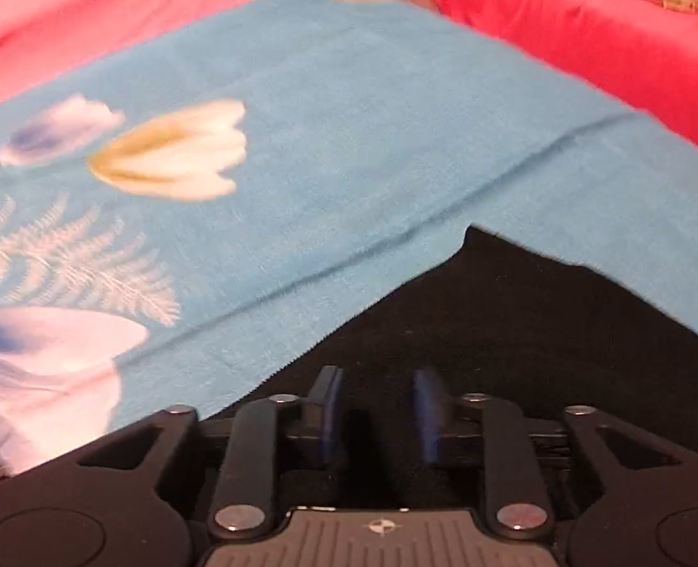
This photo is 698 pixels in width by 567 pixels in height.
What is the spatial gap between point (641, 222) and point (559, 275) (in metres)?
0.100

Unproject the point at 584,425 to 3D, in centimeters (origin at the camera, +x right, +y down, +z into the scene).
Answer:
(4.4, 2.7, 7.9)

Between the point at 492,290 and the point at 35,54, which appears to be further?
the point at 35,54

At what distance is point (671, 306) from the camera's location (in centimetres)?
19.9

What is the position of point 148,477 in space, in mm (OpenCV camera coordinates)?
(-31, 30, 64)

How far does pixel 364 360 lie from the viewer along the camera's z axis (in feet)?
0.522

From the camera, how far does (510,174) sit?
0.280 metres

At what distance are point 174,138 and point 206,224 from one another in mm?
120

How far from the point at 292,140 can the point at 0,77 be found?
534 millimetres

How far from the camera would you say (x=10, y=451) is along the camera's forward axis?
170mm

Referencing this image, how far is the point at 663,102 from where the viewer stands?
23.85 inches

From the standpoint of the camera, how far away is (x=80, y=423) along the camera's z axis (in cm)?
18.3

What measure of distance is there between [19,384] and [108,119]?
27.7cm

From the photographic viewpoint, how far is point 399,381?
152 millimetres

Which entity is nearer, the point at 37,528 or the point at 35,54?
the point at 37,528

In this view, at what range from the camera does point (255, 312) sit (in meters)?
0.225

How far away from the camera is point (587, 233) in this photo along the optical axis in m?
0.239

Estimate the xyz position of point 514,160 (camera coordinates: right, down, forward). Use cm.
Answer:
(10.5, -7.8, 28.8)

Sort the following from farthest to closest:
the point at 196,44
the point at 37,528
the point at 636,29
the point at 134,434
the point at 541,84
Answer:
the point at 636,29, the point at 196,44, the point at 541,84, the point at 134,434, the point at 37,528

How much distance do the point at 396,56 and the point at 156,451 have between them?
0.412 metres

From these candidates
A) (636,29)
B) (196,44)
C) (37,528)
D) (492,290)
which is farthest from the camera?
(636,29)

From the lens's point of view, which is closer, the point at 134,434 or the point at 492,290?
the point at 134,434

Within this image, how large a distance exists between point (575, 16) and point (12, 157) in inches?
33.93
